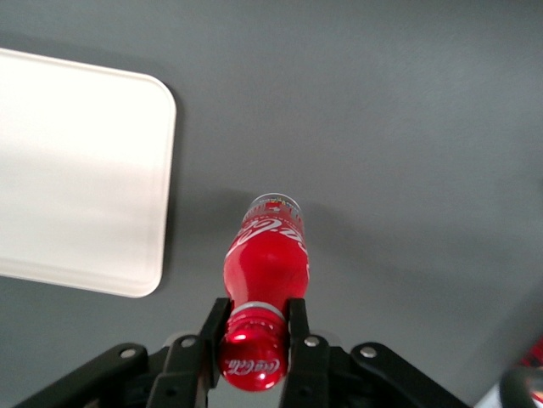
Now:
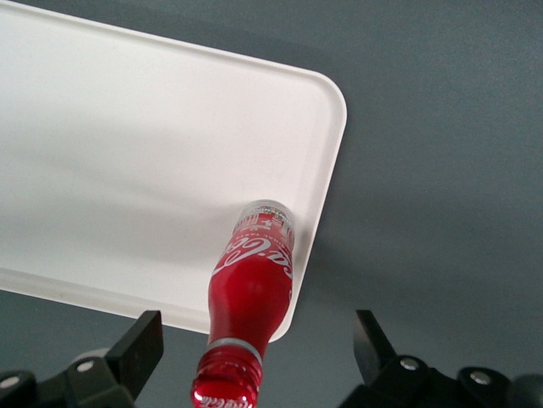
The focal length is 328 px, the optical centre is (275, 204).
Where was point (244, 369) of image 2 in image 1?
moved
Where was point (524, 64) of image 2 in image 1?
[303, 62]
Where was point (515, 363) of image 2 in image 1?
[353, 306]
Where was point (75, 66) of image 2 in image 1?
out of view
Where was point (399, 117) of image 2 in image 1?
[219, 106]
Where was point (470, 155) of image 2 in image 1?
[279, 132]
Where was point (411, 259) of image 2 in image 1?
hidden
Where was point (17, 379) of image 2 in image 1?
on the gripper
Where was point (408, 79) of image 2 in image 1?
[220, 77]
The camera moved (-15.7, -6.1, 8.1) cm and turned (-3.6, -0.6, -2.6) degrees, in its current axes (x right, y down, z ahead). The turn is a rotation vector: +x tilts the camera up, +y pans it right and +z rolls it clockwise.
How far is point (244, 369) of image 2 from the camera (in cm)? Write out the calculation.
In image 1: it moved, so can't triangulate
Depth ≈ 13.5 cm
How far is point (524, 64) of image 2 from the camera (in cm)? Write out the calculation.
In image 1: (303, 62)
Lens distortion: small
With the camera's turn undone = (303, 62) rotated by (3.6, 0.6, 2.6) degrees = (314, 38)
Disparity in x = 314 − 524 = -210 px
Pixels from centre = 314 − 275 = 39 px
Depth = (focal length × move right − pixels from centre × move ahead) ÷ disparity = (328 × (-15.7) − 39 × 8.1) ÷ (-210) = (-5149.6 − 315.9) ÷ (-210) = -5465.5 ÷ (-210) = 26.0 cm
